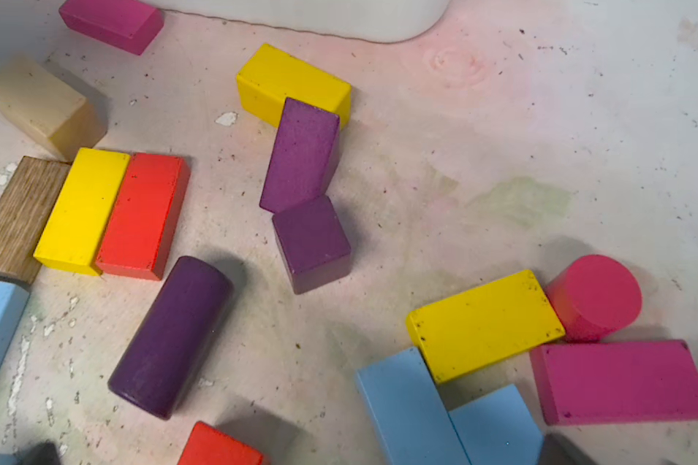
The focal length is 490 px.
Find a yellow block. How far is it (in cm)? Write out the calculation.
Location: (497, 320)
Endpoints: (420, 350), (547, 300)
Size in pixels = sqrt((547 - 420)^2 + (350 - 300)^2) = 136 px
Actual size ≈ 6.0 cm
Distance from the camera = focal length * actual size / size in pixels = 490 * 6.0 / 136 = 21.6 cm
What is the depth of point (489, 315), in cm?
21.5
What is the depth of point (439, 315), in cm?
21.6
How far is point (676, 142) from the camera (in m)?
0.27
